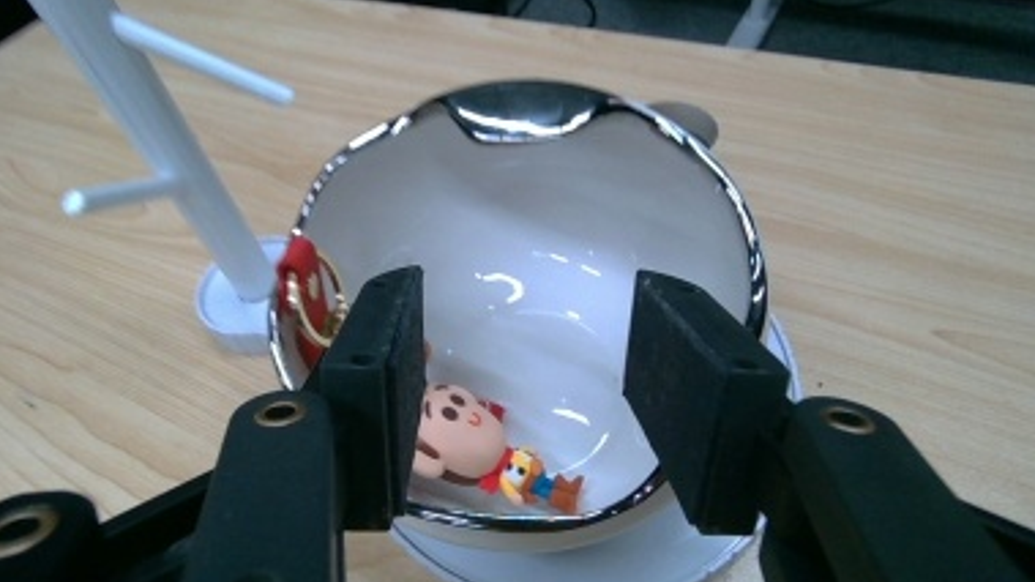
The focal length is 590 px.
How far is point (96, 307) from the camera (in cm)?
29.7
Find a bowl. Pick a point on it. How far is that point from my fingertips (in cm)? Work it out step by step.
Where the fingertips would meet: pixel (526, 343), depth ≈ 11.2 cm
Bowl: pixel (531, 187), depth ≈ 20.3 cm
Ahead = object depth − fingertip depth = 20.3 − 11.2 = 9.1 cm
Right of the fingertips ≈ 0.9 cm
Down from the fingertips ≈ -4.7 cm
Total distance = √(ahead² + right² + down²) = √(9.1² + 0.9² + (-4.7)²) = 10.3 cm
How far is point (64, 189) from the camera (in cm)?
36.1
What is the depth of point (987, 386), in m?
0.212
